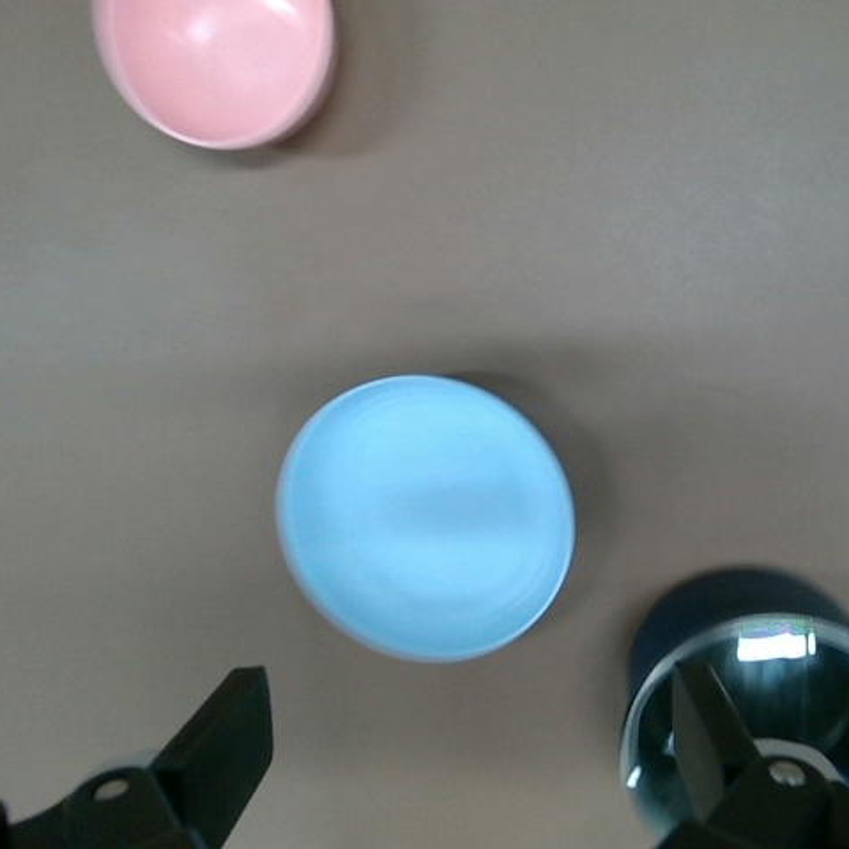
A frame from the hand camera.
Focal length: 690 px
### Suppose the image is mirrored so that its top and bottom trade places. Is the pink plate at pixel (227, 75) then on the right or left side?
left

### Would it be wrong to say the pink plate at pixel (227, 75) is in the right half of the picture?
yes

